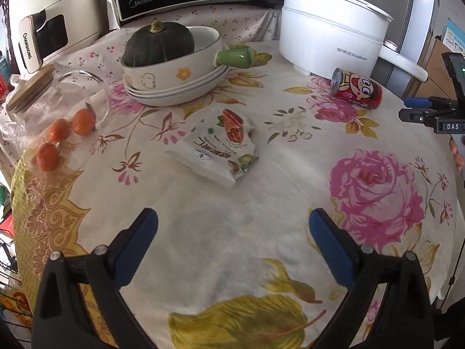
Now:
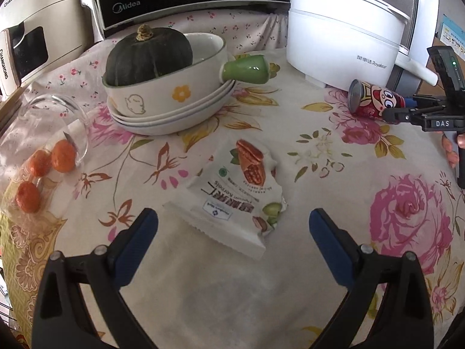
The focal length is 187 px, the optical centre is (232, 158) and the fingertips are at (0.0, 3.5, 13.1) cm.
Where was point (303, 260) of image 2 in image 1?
[266, 200]
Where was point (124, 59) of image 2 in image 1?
[140, 46]
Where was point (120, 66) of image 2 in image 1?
[138, 51]
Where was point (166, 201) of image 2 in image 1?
[167, 150]
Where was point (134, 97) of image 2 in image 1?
[147, 75]
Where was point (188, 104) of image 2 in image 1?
[188, 82]
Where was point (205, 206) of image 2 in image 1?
[194, 151]
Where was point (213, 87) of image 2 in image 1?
[208, 70]
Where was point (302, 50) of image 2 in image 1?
[291, 43]
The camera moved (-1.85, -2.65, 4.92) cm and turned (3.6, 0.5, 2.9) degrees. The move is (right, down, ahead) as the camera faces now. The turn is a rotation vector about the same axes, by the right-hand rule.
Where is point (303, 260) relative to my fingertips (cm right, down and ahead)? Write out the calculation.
Match in image 1: (266, 200)
Lens distortion: too large to triangulate
Estimated depth ≈ 11.2 cm
Right of the camera ≈ 5.0 cm
Down from the camera ≈ 7.3 cm
Offset = (right, down, depth) - fingertips = (5.0, 7.3, 11.2) - (0.0, 3.5, 13.1) = (5.0, 3.8, -1.9) cm
Would closing now pinch that exact spot? no
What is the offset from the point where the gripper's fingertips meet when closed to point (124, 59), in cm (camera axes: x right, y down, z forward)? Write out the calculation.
Match in image 1: (140, 46)
Lens distortion: too large to triangulate
Estimated depth ≈ 13.4 cm
Right of the camera ≈ -10.1 cm
Down from the camera ≈ -9.2 cm
Offset = (right, down, depth) - fingertips = (-10.1, -9.2, 13.4) - (0.0, 3.5, 13.1) = (-10.1, -12.7, 0.3) cm
Would closing now pinch that exact spot? no
